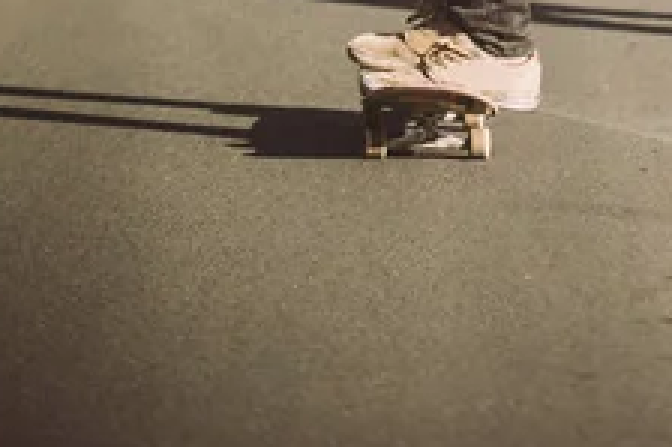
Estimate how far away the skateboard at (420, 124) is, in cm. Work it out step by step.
Opposite edges: (362, 123), (491, 125)
Actual span ≈ 23.5 cm
Apparent span = sqrt((491 - 362)^2 + (125 - 123)^2) = 129 px
Focal length ≈ 3630 px
Depth = focal length * actual span / apparent span = 3630 * 23.5 / 129 = 661.3 cm
